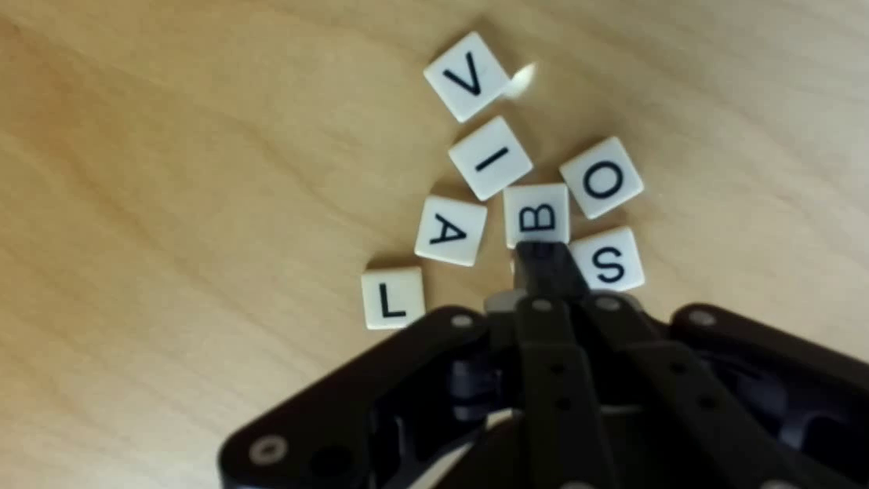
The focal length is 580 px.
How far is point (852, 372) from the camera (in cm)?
10.3
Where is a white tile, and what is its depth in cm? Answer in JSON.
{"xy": [488, 156], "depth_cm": 16.6}
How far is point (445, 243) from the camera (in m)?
0.172
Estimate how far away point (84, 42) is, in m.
0.166
